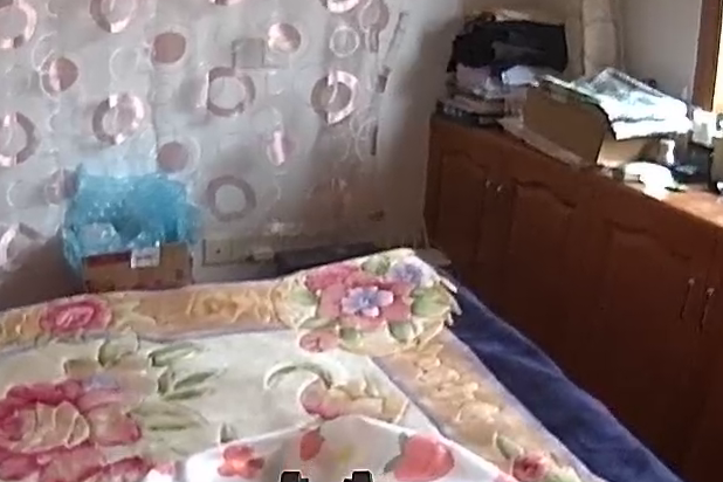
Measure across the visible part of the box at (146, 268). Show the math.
Real span ≈ 29.6 cm
Edge pixels: (81, 276), (192, 263)
Span in the image = √((192 - 81)² + (276 - 263)²) = 112 px
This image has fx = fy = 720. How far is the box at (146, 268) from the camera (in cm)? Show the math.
Depth = focal length × real span / span in the image = 720 × 29.6 / 112 = 190.3 cm
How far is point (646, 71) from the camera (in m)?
1.896
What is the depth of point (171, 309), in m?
1.338
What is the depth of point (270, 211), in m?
2.142
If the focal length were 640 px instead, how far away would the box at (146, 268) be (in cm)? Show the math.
Depth = focal length × real span / span in the image = 640 × 29.6 / 112 = 169.1 cm
